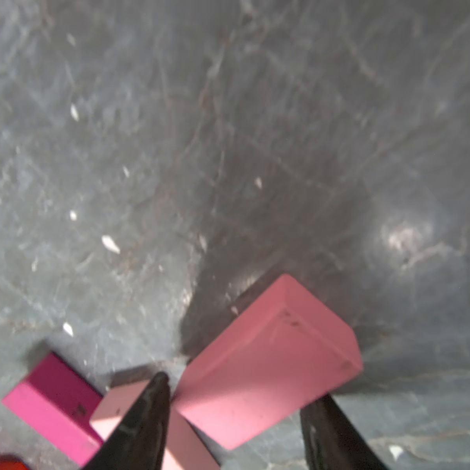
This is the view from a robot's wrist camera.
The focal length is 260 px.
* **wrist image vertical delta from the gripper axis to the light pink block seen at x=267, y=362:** 2.4 cm up.
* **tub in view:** Nope.
